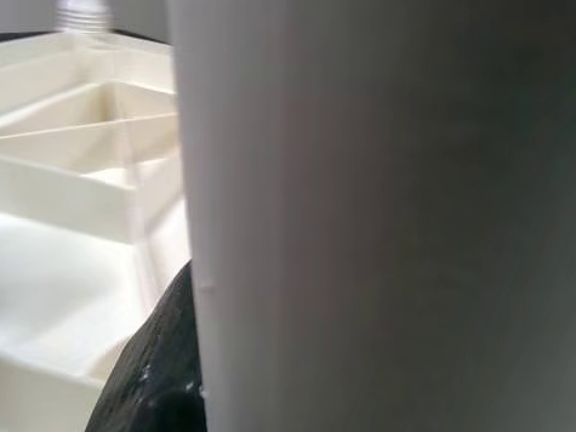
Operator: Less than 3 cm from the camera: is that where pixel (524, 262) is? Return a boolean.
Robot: False
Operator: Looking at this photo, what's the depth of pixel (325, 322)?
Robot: About 6.2 cm
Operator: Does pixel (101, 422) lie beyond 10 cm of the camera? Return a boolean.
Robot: False
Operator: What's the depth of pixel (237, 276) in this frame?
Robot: About 6.5 cm
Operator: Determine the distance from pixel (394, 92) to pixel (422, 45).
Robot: About 0.5 cm
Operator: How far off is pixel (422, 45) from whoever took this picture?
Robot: About 4.9 cm
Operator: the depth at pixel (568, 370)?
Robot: About 6.2 cm
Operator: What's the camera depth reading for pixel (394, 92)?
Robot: About 5.1 cm
